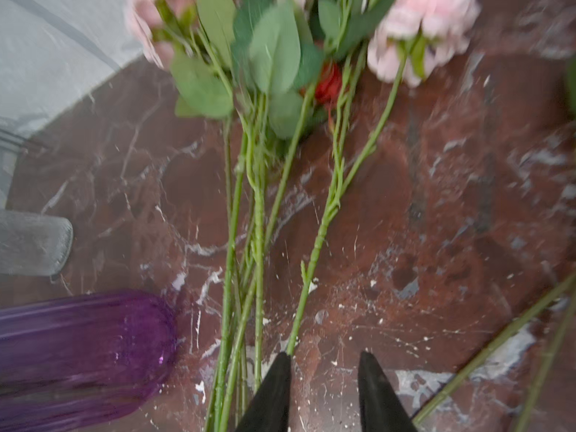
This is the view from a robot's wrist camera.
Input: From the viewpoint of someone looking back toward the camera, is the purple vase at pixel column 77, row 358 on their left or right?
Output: right
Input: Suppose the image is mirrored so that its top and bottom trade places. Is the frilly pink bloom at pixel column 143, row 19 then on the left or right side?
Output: left
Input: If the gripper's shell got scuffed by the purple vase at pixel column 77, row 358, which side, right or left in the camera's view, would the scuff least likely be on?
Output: right
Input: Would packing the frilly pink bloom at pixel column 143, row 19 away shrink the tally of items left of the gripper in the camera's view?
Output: yes
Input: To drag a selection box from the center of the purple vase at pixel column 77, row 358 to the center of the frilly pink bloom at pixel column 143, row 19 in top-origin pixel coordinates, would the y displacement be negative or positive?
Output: negative
